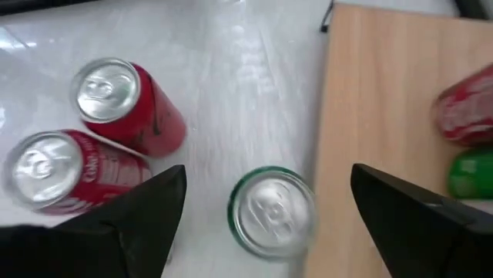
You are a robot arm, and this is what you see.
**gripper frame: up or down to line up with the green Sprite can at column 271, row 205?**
down

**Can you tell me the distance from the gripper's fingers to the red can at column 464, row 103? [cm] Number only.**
21.8

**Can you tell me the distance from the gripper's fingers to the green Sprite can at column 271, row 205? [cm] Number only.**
5.8

